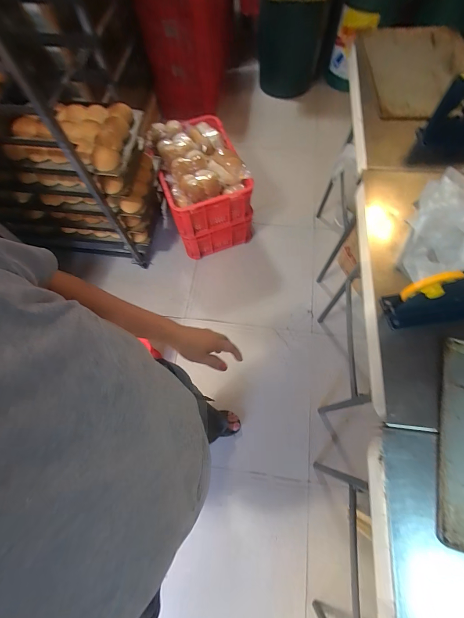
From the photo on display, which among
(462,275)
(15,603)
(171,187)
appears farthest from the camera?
(171,187)

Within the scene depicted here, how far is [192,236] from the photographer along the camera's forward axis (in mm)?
1253

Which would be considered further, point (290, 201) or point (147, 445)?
point (290, 201)

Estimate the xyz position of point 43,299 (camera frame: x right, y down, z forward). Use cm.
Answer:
(-15.6, -0.8, 23.7)

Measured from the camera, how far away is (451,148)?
757 millimetres

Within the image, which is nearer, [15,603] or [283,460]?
[15,603]

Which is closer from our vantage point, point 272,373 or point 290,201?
point 272,373

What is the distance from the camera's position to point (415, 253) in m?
0.602

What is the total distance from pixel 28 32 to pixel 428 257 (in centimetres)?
116.3

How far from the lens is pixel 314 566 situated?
3.154ft

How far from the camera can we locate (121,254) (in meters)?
1.392

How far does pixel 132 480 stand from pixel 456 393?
21.12 inches

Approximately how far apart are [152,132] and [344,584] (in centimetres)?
180.0

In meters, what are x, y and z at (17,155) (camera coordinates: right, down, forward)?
(-0.683, -0.491, 0.916)

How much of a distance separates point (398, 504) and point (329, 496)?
691 mm

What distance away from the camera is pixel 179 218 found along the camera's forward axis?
1198mm

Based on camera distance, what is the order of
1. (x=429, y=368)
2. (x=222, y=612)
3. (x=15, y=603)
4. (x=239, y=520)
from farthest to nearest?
1. (x=239, y=520)
2. (x=222, y=612)
3. (x=429, y=368)
4. (x=15, y=603)

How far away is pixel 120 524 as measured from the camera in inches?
7.53

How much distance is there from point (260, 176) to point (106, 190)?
850 mm

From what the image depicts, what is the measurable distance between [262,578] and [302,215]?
59.07 inches

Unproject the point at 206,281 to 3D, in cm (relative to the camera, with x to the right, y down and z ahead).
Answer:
(-12.3, -13.9, 141.0)

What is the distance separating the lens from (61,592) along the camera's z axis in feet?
0.502

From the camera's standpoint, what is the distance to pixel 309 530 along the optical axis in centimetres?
100.2
